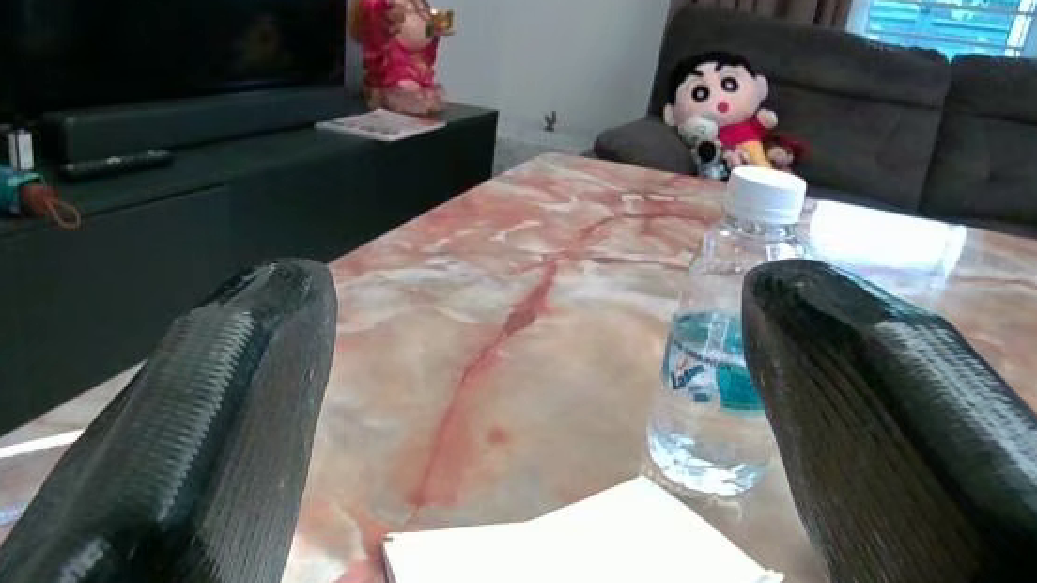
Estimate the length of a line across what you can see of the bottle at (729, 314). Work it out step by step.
Real size ~ 13.6 cm
Opposite edges: (702, 492), (753, 167)
Apparent size = sqrt((753 - 702)**2 + (492 - 167)**2) = 329 px
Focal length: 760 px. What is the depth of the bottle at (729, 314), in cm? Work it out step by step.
Depth = focal length * real size / apparent size = 760 * 13.6 / 329 = 31.4 cm
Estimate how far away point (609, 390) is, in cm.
39.7
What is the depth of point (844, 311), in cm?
7.8
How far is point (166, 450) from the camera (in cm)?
6.0
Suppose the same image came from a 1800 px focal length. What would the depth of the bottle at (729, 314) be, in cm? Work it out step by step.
Depth = focal length * real size / apparent size = 1800 * 13.6 / 329 = 74.4 cm
